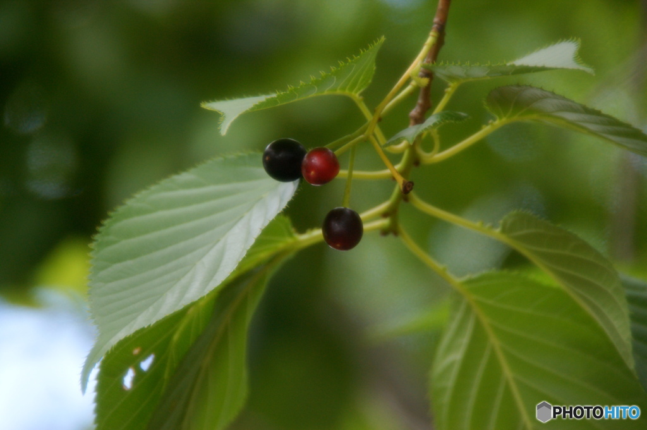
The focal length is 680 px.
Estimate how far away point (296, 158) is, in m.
0.149
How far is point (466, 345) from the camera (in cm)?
20.8
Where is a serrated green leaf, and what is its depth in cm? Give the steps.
Pixel: (177, 243)
Edge pixels: (81, 375), (262, 169)
Size in pixels = √((262 − 81)² + (375 − 169)²) = 274 px
Actual size ≈ 6.3 cm
Distance from the camera = focal length × actual size ÷ size in pixels = 680 × 6.3 ÷ 274 = 15.6 cm
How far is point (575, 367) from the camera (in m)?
0.192
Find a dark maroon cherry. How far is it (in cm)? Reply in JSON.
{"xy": [284, 160], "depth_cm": 14.9}
